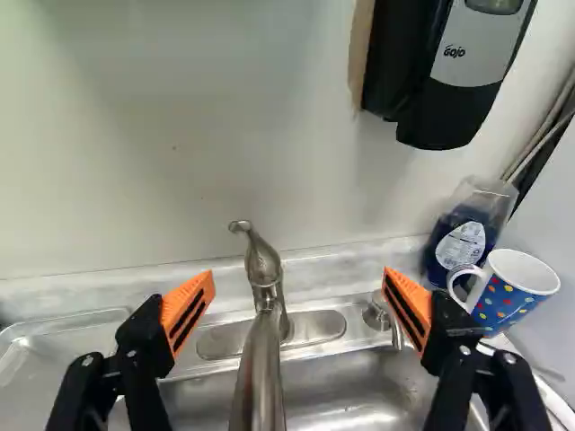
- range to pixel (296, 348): 36.2 cm
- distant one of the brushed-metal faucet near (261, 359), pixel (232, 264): Pixel (232, 264)
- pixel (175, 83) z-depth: 23.7 cm
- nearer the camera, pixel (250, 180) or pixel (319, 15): Pixel (319, 15)
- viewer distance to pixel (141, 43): 21.2 cm
